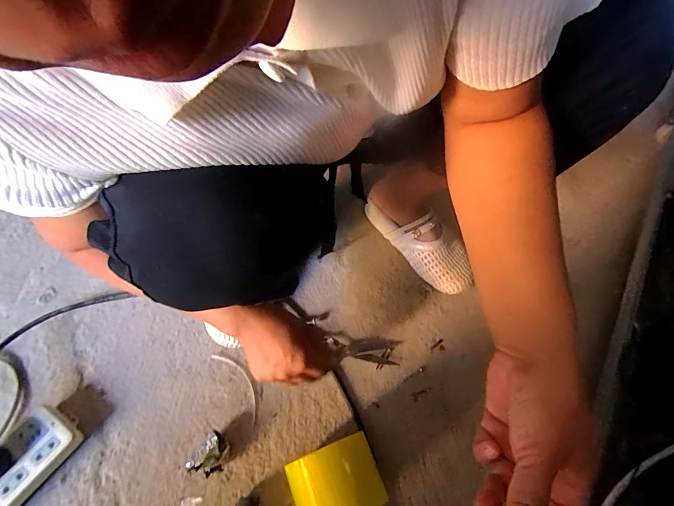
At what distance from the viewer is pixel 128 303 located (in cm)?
60.0

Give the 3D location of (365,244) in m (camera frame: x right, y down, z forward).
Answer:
(0.053, -0.016, 0.677)

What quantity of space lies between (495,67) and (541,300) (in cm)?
15.8

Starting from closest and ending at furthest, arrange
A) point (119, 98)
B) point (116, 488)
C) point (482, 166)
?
point (119, 98) < point (482, 166) < point (116, 488)

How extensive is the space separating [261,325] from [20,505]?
370 mm

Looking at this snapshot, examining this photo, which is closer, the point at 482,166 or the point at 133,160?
the point at 133,160

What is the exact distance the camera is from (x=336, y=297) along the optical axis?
2.080ft

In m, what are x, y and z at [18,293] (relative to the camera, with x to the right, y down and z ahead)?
(-0.520, 0.066, 0.596)

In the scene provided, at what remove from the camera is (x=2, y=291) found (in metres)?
0.598

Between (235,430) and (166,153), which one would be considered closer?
(166,153)

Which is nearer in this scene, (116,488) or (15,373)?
(116,488)

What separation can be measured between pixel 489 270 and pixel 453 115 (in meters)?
0.137

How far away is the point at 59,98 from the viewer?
173 millimetres

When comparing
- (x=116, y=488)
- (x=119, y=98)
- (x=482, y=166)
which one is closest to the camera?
(x=119, y=98)

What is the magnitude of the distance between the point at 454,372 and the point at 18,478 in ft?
1.948

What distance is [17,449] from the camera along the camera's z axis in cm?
44.9

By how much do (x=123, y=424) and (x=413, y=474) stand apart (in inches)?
16.16

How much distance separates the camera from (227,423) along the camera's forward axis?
521mm

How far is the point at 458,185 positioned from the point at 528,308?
118mm

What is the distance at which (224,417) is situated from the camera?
52.5 centimetres

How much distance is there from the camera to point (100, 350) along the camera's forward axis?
0.563m

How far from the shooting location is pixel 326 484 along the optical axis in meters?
0.415

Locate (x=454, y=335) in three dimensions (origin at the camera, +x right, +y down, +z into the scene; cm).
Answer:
(19.6, 13.8, 61.0)
